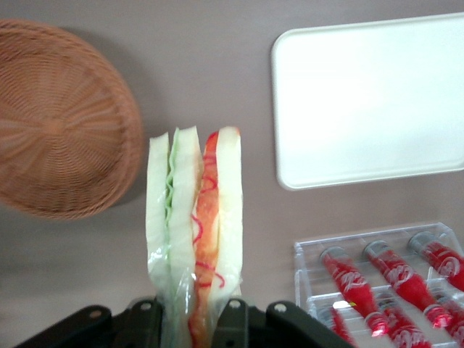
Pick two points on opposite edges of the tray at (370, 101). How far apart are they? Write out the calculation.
Physical size ≈ 27.0 cm
Edges: (363, 23), (378, 179)
Size in the image = √((378 - 363)² + (179 - 23)²) = 157 px
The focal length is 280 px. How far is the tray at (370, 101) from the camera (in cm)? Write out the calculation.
Distance from the camera = focal length × physical size / size in the image = 280 × 27.0 / 157 = 48.2 cm
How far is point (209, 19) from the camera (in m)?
0.424
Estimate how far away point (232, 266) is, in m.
0.117
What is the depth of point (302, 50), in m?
0.445
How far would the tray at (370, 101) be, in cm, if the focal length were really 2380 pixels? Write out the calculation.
Distance from the camera = focal length × physical size / size in the image = 2380 × 27.0 / 157 = 409.3 cm
